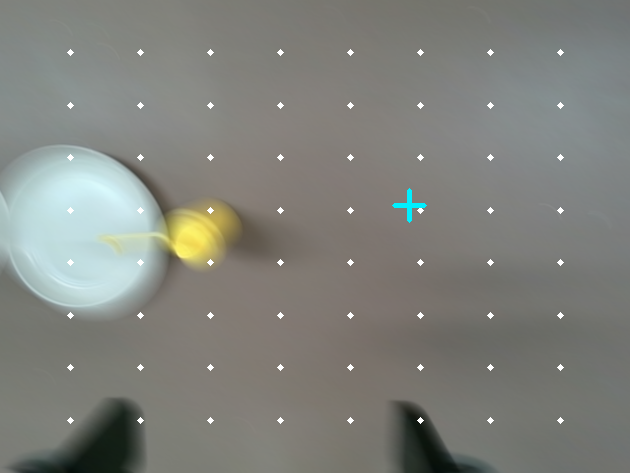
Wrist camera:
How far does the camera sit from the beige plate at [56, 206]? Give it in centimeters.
53.8 centimeters

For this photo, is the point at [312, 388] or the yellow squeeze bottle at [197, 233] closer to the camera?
The yellow squeeze bottle at [197, 233]

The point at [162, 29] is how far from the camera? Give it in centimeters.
51.5 centimeters

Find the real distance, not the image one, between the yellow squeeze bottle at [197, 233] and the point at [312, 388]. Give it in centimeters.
29.9 centimeters

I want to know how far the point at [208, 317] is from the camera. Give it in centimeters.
57.2 centimeters

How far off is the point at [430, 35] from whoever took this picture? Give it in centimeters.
52.5 centimeters

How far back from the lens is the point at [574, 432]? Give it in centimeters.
61.0 centimeters

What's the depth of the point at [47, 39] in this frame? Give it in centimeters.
51.4 centimeters

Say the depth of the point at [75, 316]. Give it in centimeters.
56.8 centimeters

